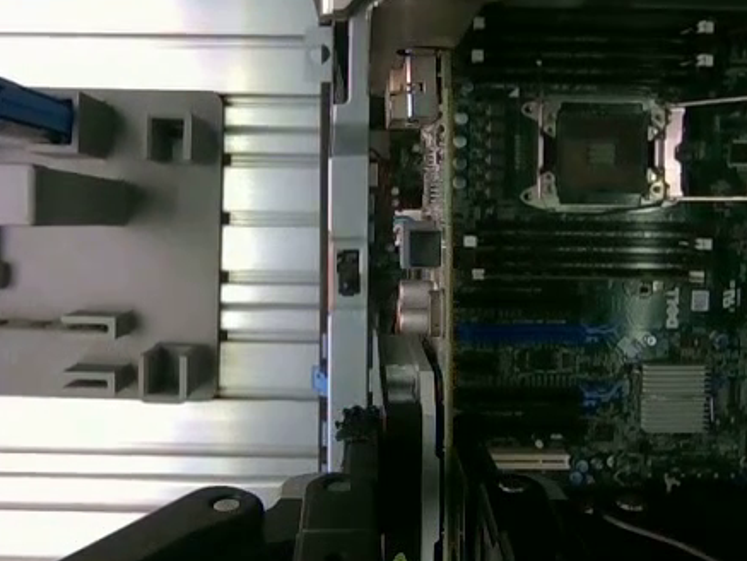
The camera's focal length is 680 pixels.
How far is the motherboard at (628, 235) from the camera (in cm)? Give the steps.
Real size ≈ 30.3 cm
Edges: (624, 484), (632, 18)
Apparent size = √((632 − 624)² + (484 − 18)²) = 466 px
Depth = focal length × real size ÷ apparent size = 680 × 30.3 ÷ 466 = 44.2 cm
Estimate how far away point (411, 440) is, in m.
0.137
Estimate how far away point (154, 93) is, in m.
0.448
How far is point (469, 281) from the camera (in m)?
0.435
